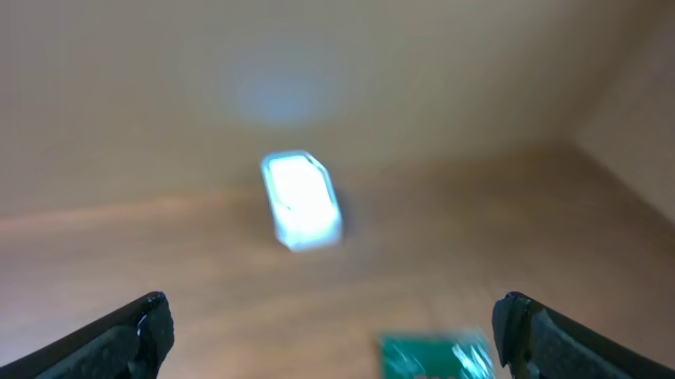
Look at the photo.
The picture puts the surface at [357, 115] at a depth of 591 mm.
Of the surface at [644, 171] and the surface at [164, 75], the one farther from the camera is the surface at [644, 171].
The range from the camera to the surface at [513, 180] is 774 mm.
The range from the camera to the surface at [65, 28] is 385 mm.
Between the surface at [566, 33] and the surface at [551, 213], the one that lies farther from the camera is the surface at [551, 213].
